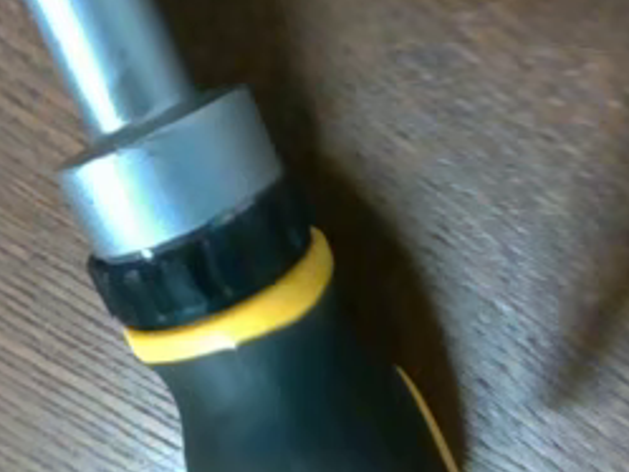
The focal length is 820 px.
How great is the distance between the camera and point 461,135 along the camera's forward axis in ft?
0.324

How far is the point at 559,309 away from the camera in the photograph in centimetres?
10.8

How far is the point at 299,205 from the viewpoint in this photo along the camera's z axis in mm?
88

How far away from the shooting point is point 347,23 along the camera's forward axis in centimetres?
9.4

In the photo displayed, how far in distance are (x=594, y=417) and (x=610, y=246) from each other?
26 millimetres

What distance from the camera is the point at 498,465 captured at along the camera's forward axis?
0.120m

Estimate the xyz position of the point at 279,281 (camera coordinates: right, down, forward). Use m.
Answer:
(-0.004, 0.005, 0.083)

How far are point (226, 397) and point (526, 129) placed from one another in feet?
0.151

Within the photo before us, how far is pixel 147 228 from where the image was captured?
7.9cm

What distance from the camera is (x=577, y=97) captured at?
0.317 feet

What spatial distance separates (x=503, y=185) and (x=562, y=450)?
4.1 cm

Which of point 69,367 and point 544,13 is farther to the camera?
point 69,367

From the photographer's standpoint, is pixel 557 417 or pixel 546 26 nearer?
pixel 546 26

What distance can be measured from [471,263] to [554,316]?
1.3cm

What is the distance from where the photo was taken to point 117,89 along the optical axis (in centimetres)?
8.2

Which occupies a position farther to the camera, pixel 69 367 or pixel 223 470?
pixel 69 367

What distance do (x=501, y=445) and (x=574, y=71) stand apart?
0.171 ft

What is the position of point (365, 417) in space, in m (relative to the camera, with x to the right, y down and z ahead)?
(0.005, 0.019, 0.088)

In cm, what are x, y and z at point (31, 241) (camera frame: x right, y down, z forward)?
(-3.8, 0.1, 10.7)

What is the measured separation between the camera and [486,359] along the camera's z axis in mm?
112

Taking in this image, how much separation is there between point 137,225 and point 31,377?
49 mm
